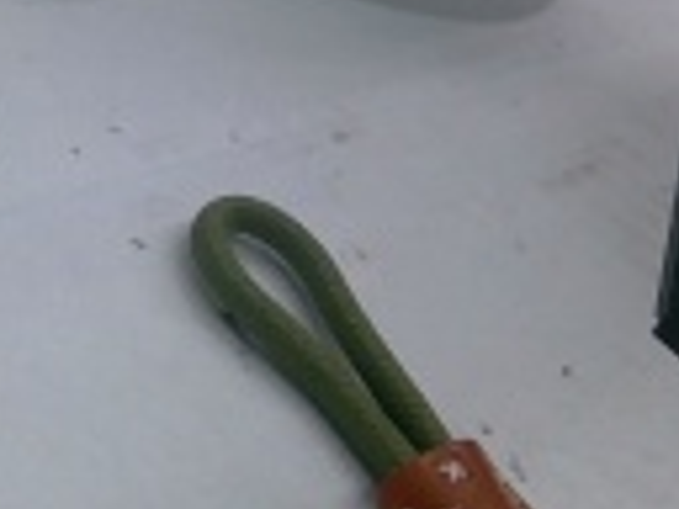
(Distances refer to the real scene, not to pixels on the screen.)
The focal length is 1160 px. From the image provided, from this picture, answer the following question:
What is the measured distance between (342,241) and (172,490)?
0.08m

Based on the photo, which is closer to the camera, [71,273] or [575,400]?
[71,273]

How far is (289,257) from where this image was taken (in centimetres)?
23.3

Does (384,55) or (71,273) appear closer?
(71,273)

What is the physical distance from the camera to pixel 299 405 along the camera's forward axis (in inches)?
8.27

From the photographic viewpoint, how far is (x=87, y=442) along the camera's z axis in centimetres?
18.4

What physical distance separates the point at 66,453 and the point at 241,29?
15.1 centimetres

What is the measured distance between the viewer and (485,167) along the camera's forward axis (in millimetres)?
297

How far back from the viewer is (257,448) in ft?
0.65

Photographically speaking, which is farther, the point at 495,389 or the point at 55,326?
the point at 495,389

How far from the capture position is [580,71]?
363mm

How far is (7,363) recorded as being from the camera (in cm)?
18.9

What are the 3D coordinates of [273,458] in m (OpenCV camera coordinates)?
(-0.012, 0.034, 0.199)

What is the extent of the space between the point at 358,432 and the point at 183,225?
0.06 meters

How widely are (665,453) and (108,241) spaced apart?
0.12 m

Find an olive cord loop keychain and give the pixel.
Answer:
(363, 421)

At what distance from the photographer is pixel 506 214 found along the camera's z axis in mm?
286

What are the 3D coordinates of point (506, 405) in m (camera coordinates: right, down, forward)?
(0.031, 0.029, 0.234)
